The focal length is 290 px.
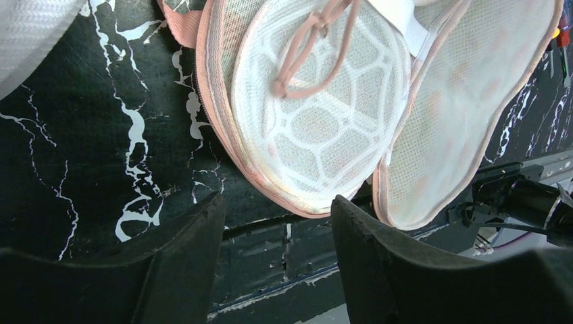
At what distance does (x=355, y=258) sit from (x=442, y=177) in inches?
10.33

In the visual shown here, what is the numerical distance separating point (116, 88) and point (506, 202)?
1.664 feet

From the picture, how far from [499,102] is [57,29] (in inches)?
16.21

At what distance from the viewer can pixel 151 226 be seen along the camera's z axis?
184 millimetres

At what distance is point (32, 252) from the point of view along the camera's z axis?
0.510 ft

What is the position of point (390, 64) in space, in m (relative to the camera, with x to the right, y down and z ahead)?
(0.083, -0.076, 0.219)

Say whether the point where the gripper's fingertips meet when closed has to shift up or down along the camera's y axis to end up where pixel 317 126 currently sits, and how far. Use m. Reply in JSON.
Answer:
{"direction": "up", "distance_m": 0.046}

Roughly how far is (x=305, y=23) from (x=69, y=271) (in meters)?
0.177

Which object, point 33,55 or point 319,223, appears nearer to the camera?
point 33,55

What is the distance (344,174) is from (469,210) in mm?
279

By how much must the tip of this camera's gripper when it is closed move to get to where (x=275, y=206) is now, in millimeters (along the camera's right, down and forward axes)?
(-2, 15, 80)

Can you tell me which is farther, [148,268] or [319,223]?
[319,223]

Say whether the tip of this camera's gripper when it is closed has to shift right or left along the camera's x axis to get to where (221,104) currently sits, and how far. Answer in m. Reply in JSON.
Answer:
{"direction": "left", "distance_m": 0.028}

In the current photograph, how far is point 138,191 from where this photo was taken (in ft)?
0.568

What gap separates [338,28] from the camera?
19.5 centimetres

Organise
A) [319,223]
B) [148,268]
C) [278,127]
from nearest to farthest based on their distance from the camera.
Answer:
1. [148,268]
2. [278,127]
3. [319,223]

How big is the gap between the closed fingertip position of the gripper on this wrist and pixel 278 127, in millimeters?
61

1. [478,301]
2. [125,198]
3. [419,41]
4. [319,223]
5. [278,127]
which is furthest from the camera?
[319,223]

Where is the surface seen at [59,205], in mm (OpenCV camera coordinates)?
(-119, 22, 155)

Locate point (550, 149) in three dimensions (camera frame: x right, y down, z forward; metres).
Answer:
(0.460, -0.026, 0.492)

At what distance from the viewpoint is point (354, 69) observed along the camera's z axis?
215 mm

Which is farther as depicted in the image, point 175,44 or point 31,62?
point 175,44

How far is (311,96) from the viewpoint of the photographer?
0.673 feet

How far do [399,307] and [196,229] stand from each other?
6.8cm

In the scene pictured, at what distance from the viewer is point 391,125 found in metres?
0.237

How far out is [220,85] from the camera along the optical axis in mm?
146

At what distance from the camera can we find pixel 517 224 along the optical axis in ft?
1.437
